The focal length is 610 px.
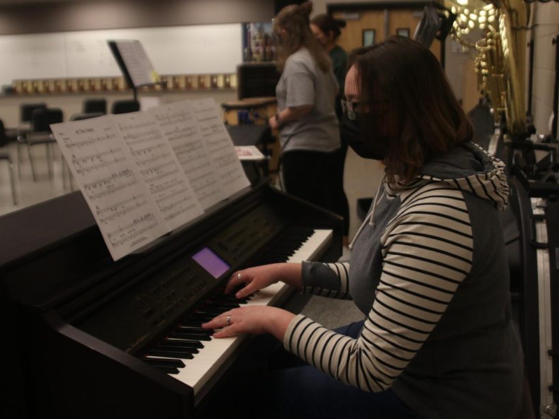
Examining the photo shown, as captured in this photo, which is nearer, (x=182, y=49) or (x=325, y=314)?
(x=325, y=314)

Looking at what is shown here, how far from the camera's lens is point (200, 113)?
2.00m

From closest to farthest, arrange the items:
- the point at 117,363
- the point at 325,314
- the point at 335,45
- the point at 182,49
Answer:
the point at 117,363, the point at 325,314, the point at 335,45, the point at 182,49

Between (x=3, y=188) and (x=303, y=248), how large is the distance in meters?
6.74

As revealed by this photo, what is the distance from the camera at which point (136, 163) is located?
1535 millimetres

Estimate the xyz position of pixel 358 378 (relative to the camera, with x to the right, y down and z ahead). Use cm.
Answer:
(16, 34, 122)

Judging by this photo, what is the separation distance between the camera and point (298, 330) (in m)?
1.32

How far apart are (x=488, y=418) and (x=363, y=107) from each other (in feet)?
2.26

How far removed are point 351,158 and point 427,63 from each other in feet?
25.9

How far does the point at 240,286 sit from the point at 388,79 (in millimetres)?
763

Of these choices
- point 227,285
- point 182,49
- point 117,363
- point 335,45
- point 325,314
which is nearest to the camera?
point 117,363

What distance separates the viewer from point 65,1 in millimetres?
11638

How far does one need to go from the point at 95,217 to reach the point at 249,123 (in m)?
4.81

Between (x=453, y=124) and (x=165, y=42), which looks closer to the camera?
(x=453, y=124)

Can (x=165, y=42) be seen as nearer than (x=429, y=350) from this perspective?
No

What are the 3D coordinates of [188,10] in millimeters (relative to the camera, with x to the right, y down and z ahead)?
(-1660, -3619, 11077)

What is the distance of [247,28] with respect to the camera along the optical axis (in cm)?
1083

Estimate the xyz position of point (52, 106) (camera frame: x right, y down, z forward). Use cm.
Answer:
(-449, -203, 1198)

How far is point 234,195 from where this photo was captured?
2155mm

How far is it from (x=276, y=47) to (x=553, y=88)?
5.24ft

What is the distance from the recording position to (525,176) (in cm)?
210

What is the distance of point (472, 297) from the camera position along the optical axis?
3.97 ft

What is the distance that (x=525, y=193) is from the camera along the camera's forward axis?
212 cm
